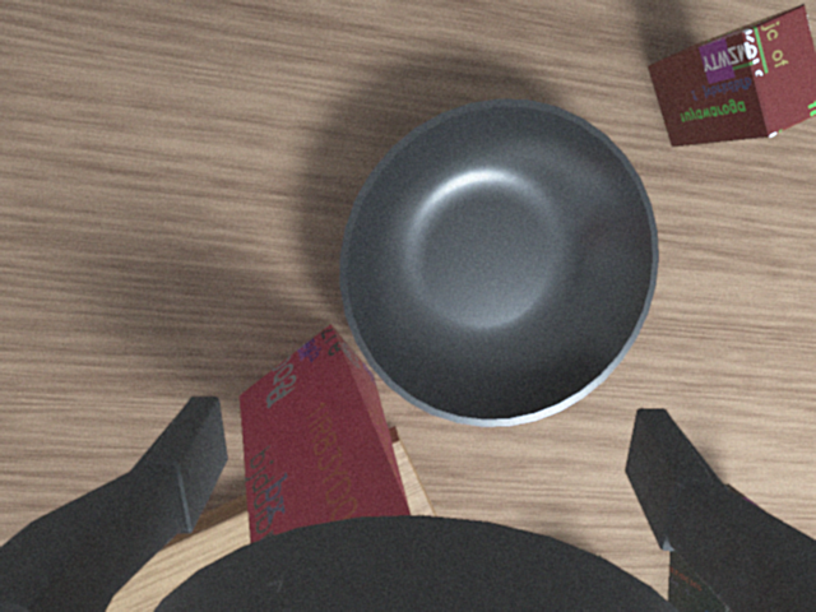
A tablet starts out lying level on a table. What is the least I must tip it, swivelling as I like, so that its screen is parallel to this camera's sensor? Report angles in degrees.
15
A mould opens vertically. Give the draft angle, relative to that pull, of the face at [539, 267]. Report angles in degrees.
90
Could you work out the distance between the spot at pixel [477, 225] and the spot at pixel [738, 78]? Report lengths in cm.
11.3
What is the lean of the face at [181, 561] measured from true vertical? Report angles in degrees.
90
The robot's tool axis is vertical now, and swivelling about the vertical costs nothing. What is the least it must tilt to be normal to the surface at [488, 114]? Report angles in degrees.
56
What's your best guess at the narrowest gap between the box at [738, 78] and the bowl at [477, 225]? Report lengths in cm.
3.4
